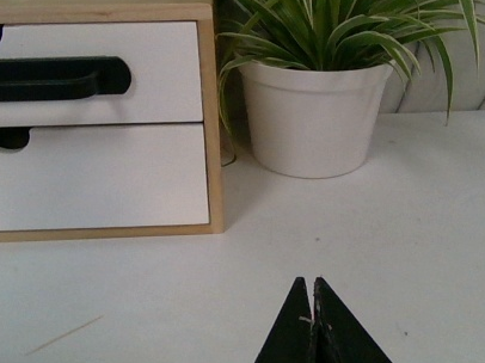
How far am I from the white pot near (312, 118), measured at the fingertips? Roughly is fine.
Answer: 39 cm
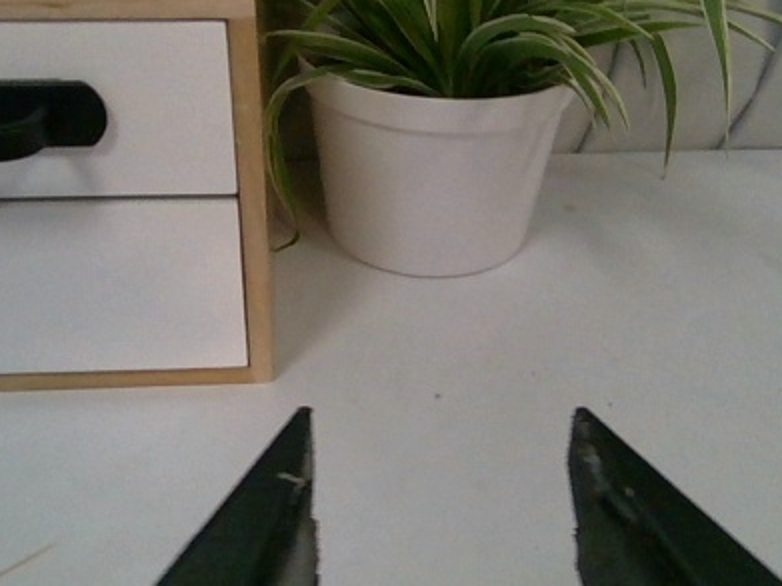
How far am I from the white pot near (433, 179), measured at the fingertips? Roughly is fine.
Answer: 37 cm
